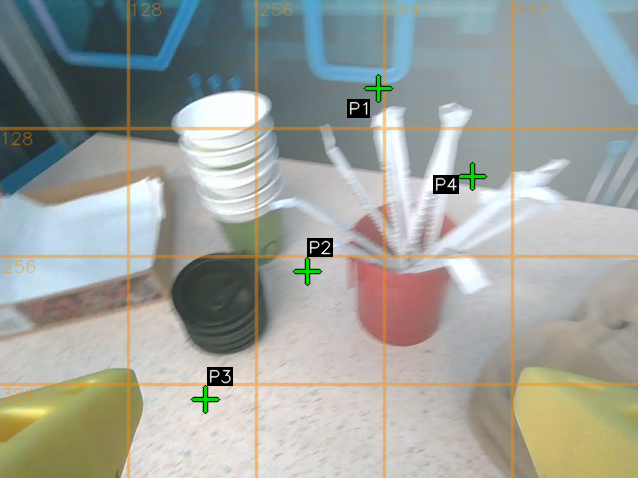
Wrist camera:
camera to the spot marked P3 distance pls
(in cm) 37.7 cm
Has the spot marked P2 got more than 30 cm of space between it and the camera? yes
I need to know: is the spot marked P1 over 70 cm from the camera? no
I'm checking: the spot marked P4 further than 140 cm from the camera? no
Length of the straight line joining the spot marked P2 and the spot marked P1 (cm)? 26.2 cm
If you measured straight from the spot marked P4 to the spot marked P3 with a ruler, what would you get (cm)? 45.1 cm
